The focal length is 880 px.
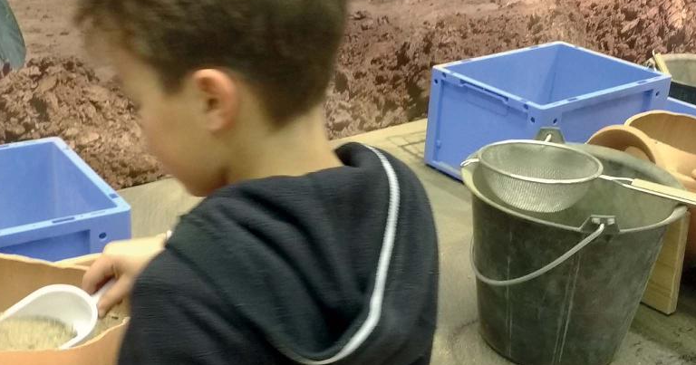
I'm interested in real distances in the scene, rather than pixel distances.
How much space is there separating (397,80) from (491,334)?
3.27ft

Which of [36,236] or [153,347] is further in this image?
[36,236]

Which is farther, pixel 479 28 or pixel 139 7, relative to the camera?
pixel 479 28

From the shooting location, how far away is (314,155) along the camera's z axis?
2.35 feet

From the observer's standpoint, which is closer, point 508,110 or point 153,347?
point 153,347

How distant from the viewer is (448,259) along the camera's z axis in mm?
1684

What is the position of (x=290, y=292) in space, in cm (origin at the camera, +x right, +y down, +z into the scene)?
(-4, 8, 62)

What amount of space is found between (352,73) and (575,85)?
565 millimetres

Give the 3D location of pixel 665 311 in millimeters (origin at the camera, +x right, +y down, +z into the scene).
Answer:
(548, 222, 1526)

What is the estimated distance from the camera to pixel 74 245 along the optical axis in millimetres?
1269

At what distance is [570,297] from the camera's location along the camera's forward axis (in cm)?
127

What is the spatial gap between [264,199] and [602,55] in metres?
1.66

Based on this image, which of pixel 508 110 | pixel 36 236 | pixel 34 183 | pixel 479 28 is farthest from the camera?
pixel 479 28

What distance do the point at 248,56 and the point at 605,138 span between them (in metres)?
1.08

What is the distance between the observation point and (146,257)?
3.14 feet

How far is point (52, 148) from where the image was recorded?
151 cm

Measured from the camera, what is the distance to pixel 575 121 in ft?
5.94

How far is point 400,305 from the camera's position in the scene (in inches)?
26.1

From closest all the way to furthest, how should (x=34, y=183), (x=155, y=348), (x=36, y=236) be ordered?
(x=155, y=348)
(x=36, y=236)
(x=34, y=183)

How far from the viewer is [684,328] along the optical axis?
1.48m

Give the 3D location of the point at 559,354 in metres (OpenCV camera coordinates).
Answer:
(0.32, 0.26, 1.33)

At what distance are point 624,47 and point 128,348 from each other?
2.38 m

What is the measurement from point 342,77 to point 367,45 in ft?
0.33
